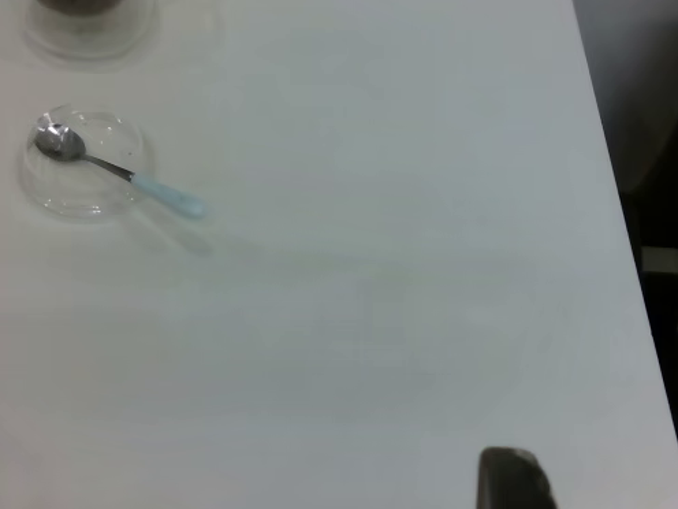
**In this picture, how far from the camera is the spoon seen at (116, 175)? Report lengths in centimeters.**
Roughly 55.3 cm from the viewpoint.

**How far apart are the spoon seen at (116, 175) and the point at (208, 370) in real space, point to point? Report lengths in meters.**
roughly 0.154 m

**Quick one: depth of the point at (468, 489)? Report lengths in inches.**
It's 18.5 in away.

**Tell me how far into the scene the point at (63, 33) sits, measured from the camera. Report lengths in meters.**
It's 0.604 m away.

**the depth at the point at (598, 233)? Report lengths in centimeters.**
Its depth is about 57.5 cm.

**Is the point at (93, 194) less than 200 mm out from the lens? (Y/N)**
N

